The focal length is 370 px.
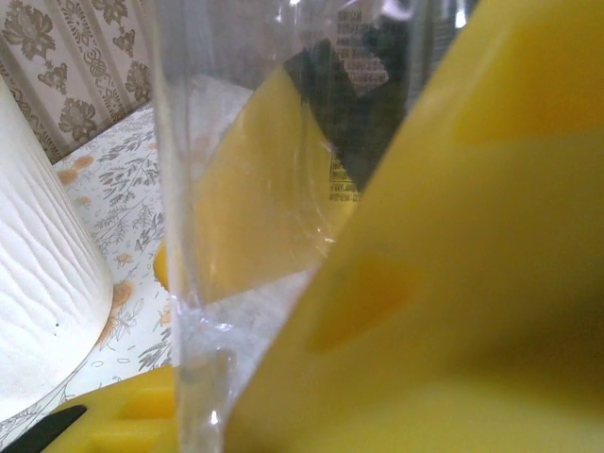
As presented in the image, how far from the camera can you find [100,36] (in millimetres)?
580

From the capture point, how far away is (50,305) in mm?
295

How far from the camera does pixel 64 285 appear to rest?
30.8 centimetres

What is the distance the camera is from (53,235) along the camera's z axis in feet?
0.95

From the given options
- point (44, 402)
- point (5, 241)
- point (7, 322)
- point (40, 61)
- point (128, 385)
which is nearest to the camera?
point (128, 385)

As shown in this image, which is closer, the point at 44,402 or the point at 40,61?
the point at 44,402

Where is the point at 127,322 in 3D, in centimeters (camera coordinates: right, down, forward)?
(-18.6, 10.0, 38.2)

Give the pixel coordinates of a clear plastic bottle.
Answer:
[245, 142]

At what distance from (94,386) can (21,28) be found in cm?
47.3

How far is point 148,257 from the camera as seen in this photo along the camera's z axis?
0.44m

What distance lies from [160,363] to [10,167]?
0.21 meters

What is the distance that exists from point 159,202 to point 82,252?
0.17m

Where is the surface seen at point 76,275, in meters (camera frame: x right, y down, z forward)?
(-0.202, 0.042, 0.323)

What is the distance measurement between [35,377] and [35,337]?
0.159ft

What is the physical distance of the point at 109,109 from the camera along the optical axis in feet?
2.09

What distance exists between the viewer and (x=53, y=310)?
299 millimetres

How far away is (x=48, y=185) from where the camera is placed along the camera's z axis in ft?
0.95

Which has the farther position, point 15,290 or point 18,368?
point 18,368
